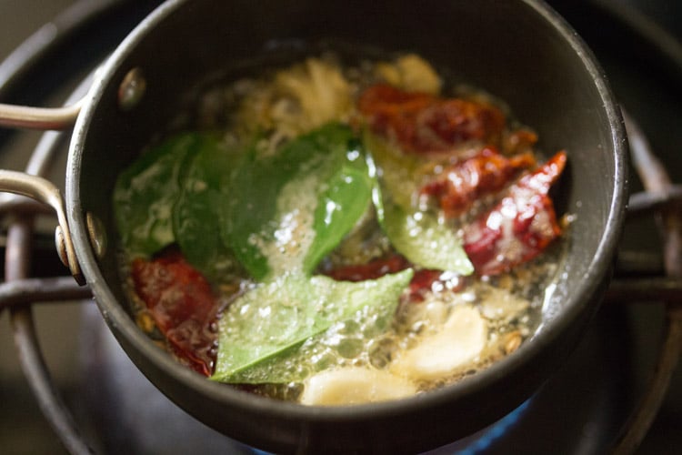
What's the camera's distance to pixel (223, 23)? In millimeters, please. About 219 mm.
How far away does the rivet on pan at pixel (96, 235) sit from the point where this was shot? In millimeters, please. About 189 mm from the camera.
I want to know how far the curry leaf at pixel (294, 318) is from the camera. In millimeters, please. Close to 194 mm.
What distance is the sliced garlic at pixel (355, 387) from the camera at? In millimeters, please. Depth: 184 mm.
What depth does the camera see the dried red chili at pixel (429, 118) at? In millimeters, please. That's 223 mm.
Is it the case that pixel (228, 262) is closer to the camera than pixel (88, 55)? Yes.
How far would I have to move to get from the sliced garlic at pixel (355, 387) to the curry leaf at pixel (294, 318) in a straight line? In millimeters, please. Best guess: 18 mm.
For this image, determine the depth of pixel (632, 290). In millimeters, please. It's about 204 mm away.
